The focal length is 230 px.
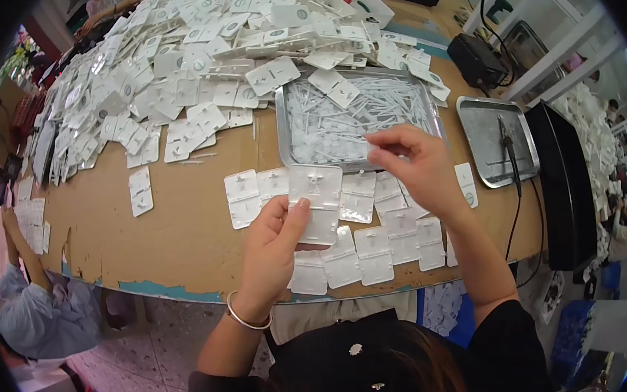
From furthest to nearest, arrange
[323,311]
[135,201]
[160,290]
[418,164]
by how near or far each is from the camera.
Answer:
1. [323,311]
2. [135,201]
3. [160,290]
4. [418,164]

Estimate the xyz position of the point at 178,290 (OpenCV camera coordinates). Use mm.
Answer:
(-224, 151, 302)

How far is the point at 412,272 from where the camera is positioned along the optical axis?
328 mm

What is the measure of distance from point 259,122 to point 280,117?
0.159ft

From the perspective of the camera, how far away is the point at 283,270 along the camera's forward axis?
0.207 m

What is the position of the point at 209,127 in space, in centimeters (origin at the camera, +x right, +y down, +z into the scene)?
(-17.8, -11.9, 34.9)

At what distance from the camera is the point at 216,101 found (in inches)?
14.08

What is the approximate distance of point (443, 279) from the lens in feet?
1.081

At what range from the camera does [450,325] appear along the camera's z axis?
0.997 meters

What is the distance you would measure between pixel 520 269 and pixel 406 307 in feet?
5.419

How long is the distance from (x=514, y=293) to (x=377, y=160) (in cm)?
29.0

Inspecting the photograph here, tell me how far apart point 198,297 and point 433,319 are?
3.943 feet

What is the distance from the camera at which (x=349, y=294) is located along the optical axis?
317 mm

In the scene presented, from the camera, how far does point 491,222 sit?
359 millimetres

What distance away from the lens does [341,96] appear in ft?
1.239

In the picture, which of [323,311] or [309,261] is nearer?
[309,261]

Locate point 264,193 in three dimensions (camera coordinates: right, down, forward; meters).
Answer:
(-0.074, -0.004, 0.340)

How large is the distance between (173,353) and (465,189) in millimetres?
1606

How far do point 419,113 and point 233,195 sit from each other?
37.4 centimetres

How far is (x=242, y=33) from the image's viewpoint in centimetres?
35.2

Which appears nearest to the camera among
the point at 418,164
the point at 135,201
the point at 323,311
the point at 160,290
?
the point at 418,164

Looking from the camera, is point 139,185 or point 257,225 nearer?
point 257,225

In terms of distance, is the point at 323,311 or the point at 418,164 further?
the point at 323,311
